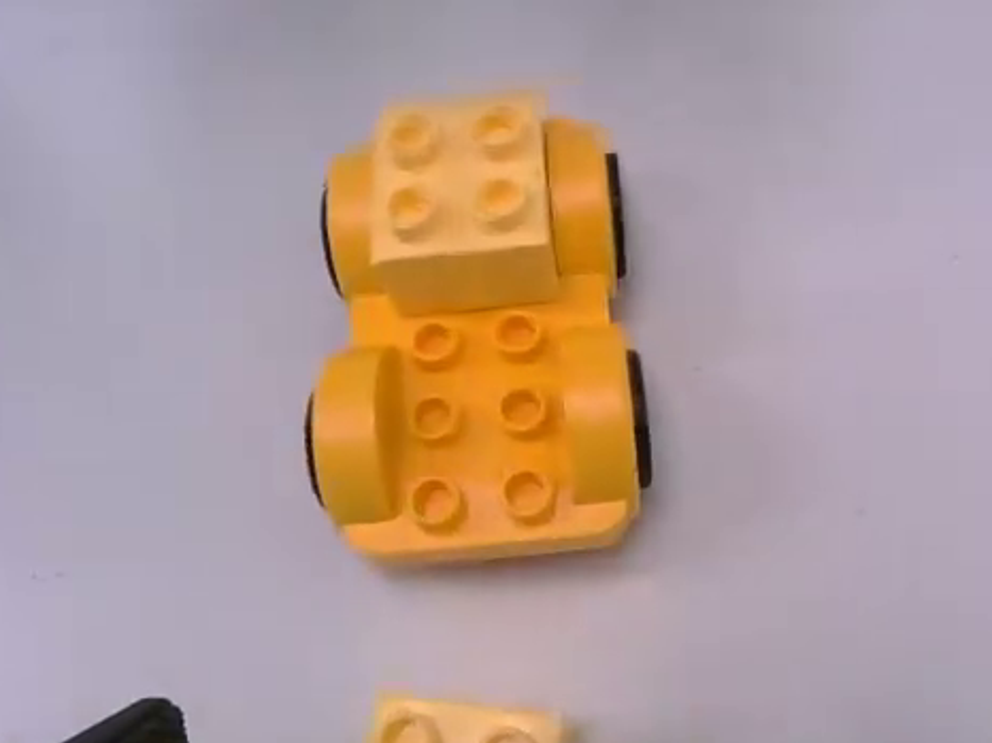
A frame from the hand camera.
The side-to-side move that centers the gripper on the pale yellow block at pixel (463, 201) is 0.023 meters to the left.
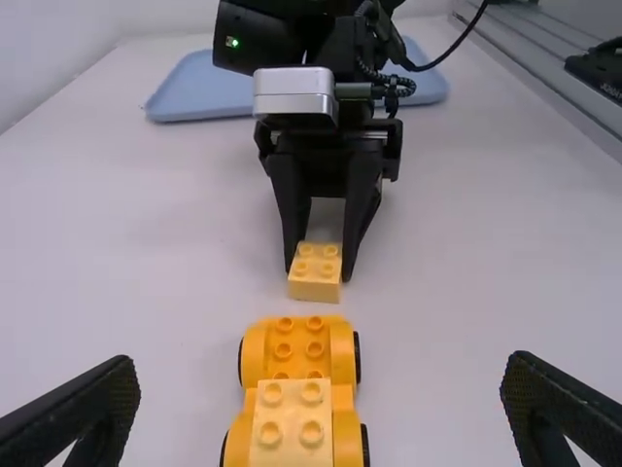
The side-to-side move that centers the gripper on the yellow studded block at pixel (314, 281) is 0.004 meters to the left.
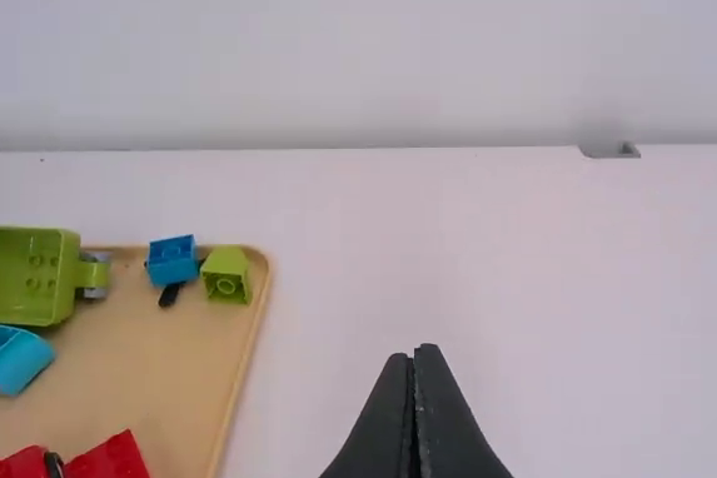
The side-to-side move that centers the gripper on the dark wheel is 0.173 meters to the left.
